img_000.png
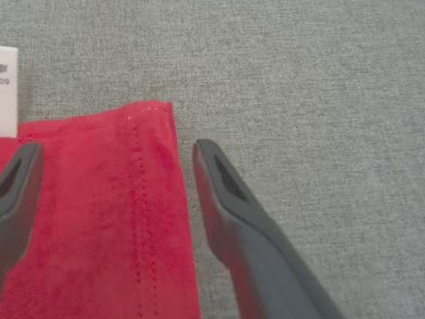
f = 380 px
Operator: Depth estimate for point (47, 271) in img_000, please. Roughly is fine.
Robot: Roughly 11 cm.
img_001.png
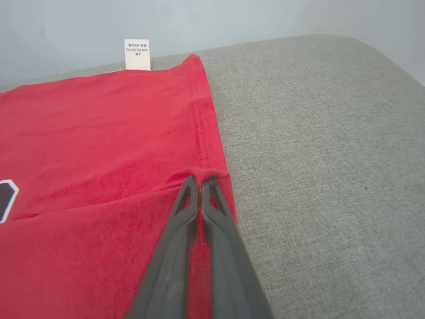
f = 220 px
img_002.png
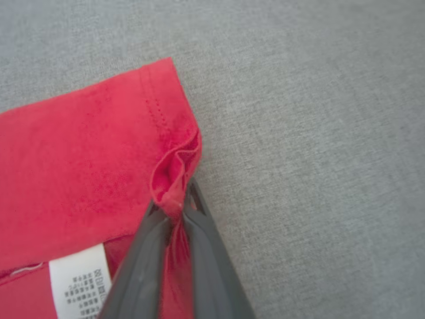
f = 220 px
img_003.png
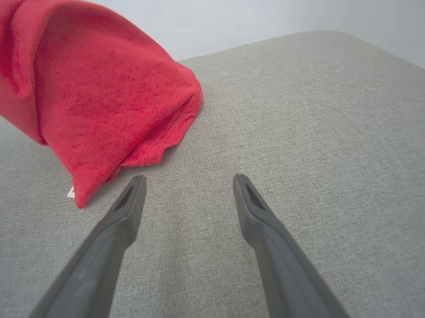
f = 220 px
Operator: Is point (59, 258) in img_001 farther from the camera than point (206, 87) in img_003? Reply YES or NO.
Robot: NO.
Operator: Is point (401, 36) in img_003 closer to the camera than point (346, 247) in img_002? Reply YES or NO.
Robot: NO.
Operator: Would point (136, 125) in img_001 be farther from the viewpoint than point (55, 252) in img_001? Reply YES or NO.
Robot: YES.
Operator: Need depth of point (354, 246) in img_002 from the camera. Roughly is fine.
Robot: Roughly 11 cm.
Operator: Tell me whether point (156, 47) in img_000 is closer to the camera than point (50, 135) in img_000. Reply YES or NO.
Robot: NO.
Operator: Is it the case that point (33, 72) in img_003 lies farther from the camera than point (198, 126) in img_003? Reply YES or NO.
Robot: NO.
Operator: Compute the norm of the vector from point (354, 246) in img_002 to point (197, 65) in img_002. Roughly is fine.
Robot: Roughly 13 cm.
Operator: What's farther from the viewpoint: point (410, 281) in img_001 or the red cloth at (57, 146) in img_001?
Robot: The red cloth at (57, 146) in img_001.
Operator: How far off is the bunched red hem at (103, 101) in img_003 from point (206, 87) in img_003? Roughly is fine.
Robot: Roughly 15 cm.
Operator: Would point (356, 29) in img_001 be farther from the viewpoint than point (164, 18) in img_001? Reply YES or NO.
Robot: YES.
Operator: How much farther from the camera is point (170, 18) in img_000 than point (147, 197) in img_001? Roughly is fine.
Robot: 3 cm.
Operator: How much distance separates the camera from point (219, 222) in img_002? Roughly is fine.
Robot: Roughly 10 cm.
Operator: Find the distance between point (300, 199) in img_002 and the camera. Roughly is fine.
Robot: Roughly 11 cm.
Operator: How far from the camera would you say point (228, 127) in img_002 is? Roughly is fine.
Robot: Roughly 12 cm.
